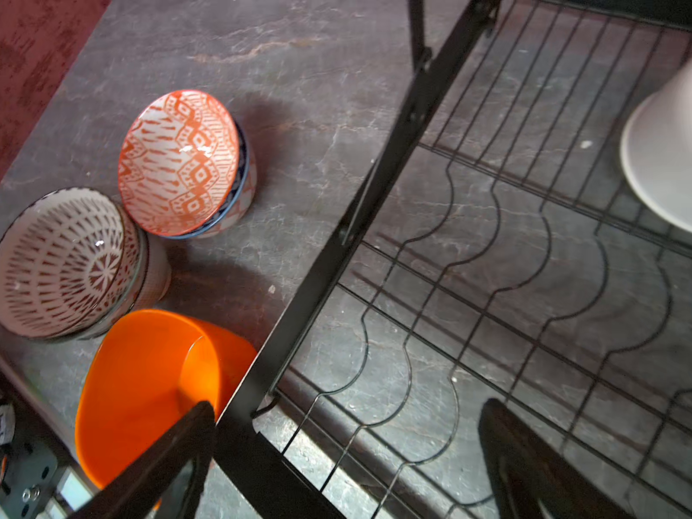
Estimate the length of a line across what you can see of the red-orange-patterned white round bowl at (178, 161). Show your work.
Actual size ≈ 11.7 cm
Edges: (145, 229), (211, 96)
Apparent size = sqrt((211 - 145)^2 + (229 - 96)^2) = 148 px
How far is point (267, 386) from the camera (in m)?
0.219
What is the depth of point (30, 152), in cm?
41.7
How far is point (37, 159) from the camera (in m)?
0.409
